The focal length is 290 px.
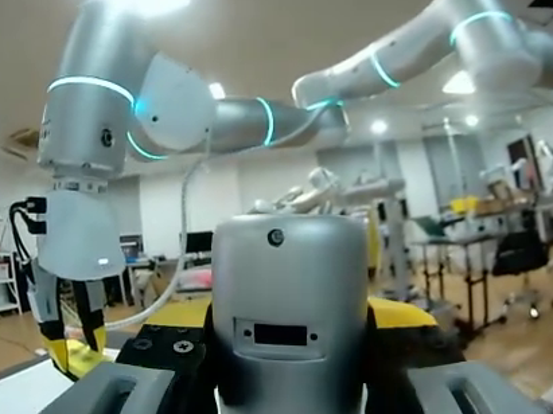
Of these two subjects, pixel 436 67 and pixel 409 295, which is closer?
pixel 409 295

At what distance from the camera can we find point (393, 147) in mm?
4791

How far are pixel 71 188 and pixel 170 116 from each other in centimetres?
13.7

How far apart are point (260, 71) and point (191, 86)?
9.019 feet

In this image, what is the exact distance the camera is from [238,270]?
0.254 feet

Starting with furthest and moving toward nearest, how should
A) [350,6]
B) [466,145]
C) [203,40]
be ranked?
1. [466,145]
2. [203,40]
3. [350,6]

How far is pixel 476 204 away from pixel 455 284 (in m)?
1.554

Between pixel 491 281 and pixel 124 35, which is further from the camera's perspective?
pixel 491 281

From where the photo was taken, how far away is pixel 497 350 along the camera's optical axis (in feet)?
3.884

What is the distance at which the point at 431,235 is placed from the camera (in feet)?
6.613

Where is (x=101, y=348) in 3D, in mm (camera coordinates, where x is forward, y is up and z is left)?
(271, -180, 216)

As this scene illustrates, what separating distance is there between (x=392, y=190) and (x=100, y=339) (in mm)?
1866

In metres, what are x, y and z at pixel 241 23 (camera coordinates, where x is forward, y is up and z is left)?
(1.975, 1.490, 0.313)

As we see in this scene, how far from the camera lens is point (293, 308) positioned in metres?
0.073

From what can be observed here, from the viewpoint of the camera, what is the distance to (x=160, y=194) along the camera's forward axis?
4.852 meters

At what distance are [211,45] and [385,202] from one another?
6.516 ft

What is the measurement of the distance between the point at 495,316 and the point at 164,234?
4.831m

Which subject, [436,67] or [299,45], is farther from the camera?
[436,67]

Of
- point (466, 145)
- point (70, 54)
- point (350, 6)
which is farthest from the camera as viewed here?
point (466, 145)

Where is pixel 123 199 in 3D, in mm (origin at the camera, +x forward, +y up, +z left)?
(4843, 77, 2899)

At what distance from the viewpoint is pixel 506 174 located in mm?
3588

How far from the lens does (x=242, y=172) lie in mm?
4976

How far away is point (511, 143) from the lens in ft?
13.227
